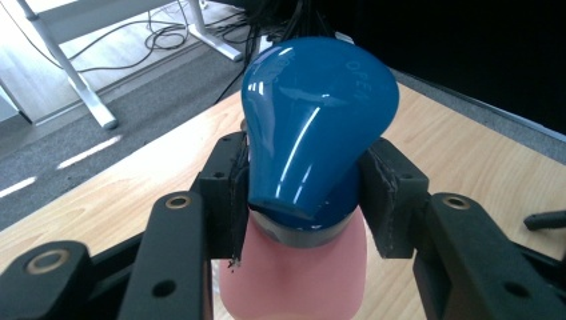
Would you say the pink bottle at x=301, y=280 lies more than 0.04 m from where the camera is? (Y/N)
Y
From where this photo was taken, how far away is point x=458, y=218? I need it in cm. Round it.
7 cm
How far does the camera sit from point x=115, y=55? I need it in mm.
1764 mm
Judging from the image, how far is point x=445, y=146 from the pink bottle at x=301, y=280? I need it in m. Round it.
0.41 m
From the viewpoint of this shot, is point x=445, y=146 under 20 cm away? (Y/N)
N
